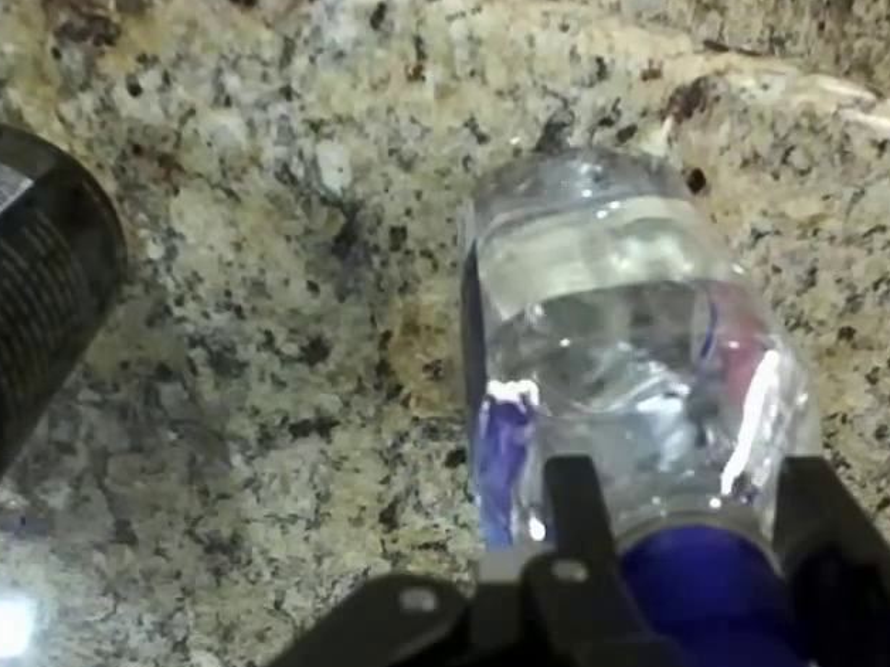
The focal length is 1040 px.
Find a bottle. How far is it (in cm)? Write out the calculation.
Pixel: (637, 373)
Endpoints: (470, 456), (820, 438)
Span in the image = √((820 - 470)² + (456 - 438)²) = 350 px
True span ≈ 6.3 cm
Distance from the camera = focal length · true span / span in the image = 1040 · 6.3 / 350 = 18.7 cm
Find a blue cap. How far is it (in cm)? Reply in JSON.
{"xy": [706, 588], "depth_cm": 14.7}
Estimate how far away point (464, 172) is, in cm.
29.2
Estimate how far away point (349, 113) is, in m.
0.282
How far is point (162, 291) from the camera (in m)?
0.304
